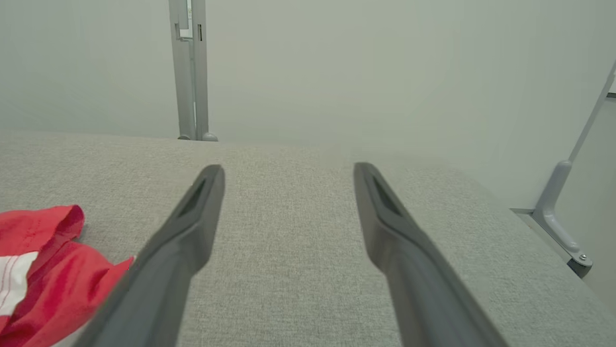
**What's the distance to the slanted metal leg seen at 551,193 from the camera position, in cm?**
The camera is 94 centimeters from the slanted metal leg seen at 551,193.

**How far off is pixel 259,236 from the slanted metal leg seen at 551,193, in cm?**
Roughly 94 centimeters in a straight line.

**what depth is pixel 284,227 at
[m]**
It's roughly 0.32 meters from the lens.

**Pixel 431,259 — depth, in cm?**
It's 8 centimeters away.

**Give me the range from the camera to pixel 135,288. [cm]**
Its depth is about 6 centimeters.

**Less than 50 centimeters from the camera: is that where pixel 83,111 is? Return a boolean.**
false

